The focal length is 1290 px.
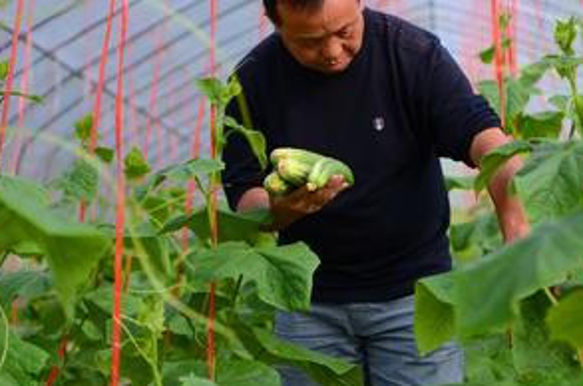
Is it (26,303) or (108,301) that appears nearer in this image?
(108,301)

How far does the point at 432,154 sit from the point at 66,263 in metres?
1.73

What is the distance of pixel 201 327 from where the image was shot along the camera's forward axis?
296 centimetres

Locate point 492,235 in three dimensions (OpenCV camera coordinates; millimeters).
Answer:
(620, 132, 3947)

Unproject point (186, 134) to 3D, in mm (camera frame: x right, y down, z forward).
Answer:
(-1312, -734, 16134)

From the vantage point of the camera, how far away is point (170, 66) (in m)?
13.2

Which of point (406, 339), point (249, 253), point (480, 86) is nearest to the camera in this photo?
point (249, 253)

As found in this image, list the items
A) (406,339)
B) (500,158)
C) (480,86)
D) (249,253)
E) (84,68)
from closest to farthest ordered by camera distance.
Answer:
(500,158) < (249,253) < (406,339) < (480,86) < (84,68)

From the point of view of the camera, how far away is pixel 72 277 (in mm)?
1611

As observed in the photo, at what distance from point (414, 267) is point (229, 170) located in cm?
52

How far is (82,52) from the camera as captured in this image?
473 inches

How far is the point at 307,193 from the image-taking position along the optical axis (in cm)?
277

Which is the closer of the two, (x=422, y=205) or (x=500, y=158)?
(x=500, y=158)

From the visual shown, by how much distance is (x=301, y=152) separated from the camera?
9.17 feet

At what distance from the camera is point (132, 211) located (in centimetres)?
208

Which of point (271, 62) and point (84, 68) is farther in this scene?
point (84, 68)

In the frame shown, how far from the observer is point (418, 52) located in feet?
10.1

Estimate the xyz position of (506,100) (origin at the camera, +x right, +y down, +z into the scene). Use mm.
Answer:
(570, -246, 3390)

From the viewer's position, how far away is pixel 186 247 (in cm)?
301

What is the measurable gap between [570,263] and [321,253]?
187cm

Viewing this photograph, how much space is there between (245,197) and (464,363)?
2.66 ft

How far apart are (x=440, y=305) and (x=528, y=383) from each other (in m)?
0.25

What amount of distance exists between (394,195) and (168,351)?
0.69 m
